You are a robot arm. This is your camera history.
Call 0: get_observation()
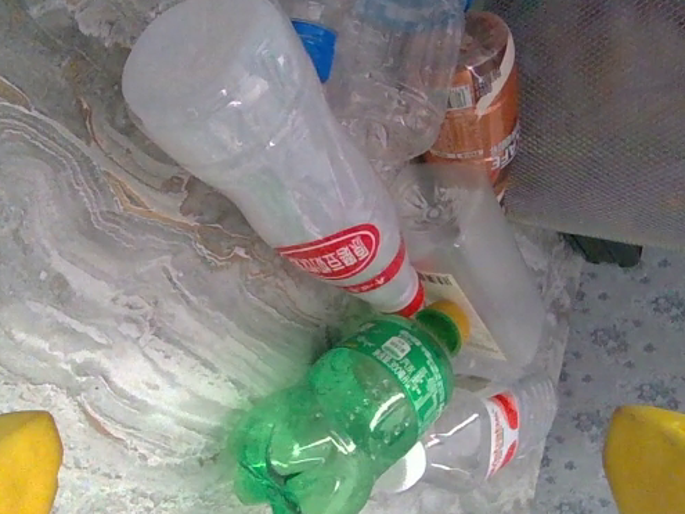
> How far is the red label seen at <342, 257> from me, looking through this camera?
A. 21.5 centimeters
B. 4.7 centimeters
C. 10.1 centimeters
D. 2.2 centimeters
A. 21.5 centimeters
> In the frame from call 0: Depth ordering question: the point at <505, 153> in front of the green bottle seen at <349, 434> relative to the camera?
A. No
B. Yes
A. No
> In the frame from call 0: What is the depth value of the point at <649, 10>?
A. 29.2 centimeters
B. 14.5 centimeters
A. 29.2 centimeters
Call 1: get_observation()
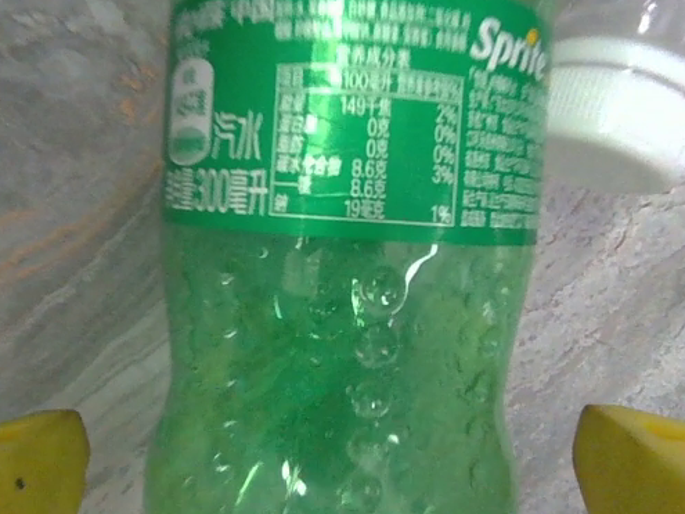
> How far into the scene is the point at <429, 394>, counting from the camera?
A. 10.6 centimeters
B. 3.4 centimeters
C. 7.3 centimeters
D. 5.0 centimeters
C. 7.3 centimeters
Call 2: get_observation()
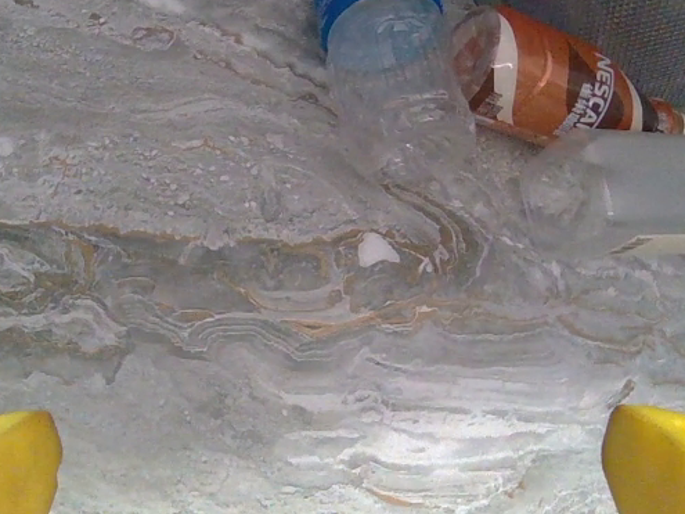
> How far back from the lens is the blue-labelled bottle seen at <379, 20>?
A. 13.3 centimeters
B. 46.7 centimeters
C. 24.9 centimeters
C. 24.9 centimeters
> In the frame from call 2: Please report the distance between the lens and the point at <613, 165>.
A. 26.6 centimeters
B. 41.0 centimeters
A. 26.6 centimeters
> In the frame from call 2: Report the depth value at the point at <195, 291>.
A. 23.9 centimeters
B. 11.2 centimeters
A. 23.9 centimeters
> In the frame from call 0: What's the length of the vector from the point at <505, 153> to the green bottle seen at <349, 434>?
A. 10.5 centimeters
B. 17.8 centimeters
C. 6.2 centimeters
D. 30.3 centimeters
B. 17.8 centimeters
